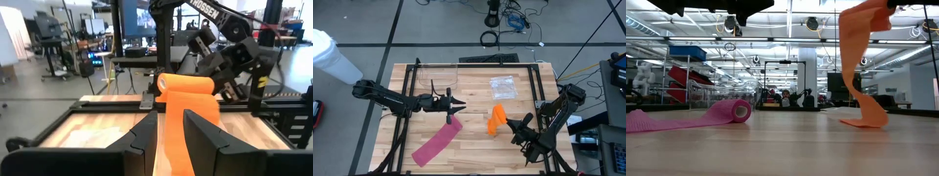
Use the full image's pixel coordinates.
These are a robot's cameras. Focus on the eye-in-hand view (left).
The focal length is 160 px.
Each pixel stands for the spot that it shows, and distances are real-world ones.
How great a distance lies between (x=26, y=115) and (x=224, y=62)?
9.797 feet

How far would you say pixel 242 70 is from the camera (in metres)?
0.351

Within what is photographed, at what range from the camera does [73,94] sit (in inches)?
119.96

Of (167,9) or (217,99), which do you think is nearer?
(167,9)

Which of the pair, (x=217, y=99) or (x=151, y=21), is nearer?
(x=217, y=99)

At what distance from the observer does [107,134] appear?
1.712 ft

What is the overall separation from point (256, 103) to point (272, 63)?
27.2 centimetres

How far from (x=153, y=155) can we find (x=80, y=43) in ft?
15.764

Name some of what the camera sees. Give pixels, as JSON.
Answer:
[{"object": "orange bandage", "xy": [188, 98]}]

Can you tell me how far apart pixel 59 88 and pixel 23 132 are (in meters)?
1.584

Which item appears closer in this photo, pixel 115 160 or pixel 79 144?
pixel 115 160

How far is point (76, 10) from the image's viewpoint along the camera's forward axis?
176.69 inches

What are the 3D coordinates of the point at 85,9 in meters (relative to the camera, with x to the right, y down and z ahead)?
(-2.115, -2.350, 4.615)

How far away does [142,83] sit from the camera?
127.66 inches

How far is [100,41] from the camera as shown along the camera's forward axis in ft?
15.121

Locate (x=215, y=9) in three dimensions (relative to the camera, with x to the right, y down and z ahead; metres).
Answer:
(0.148, -0.204, 0.403)

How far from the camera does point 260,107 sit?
23.49 inches

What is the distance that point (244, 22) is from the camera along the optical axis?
37.2 cm
